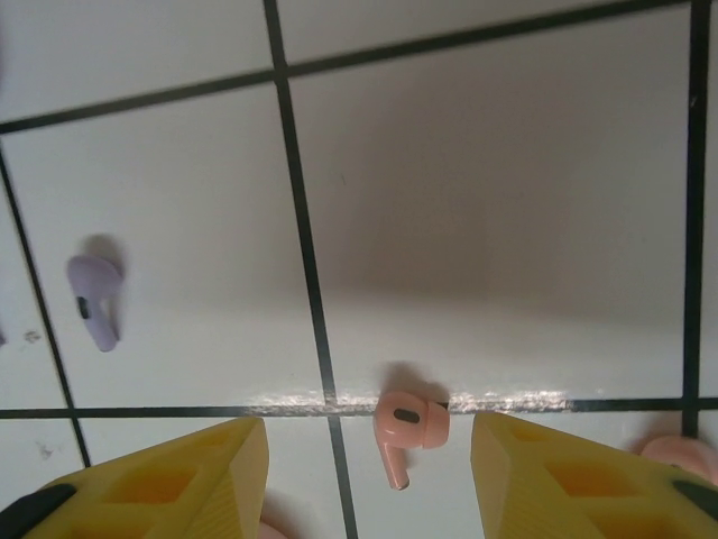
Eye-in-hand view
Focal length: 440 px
[request] So how far away from us is the salmon-pink stemmed plastic earbud located at column 410, row 421 in this picture? Answer in metres. Leave out the unit.
[reply] 0.126
[request] What does the white tile located at column 497, row 190 measure across? Answer in metres. Leave out the unit.
[reply] 0.095
[request] Straight-line distance, the white tile located at column 497, row 190 to the salmon-pink stemmed plastic earbud located at column 410, row 421? Answer in metres. Leave out the unit.
[reply] 0.068
[request] Give me the depth of the white tile located at column 497, row 190. Answer in metres. Leave out the unit.
[reply] 0.115
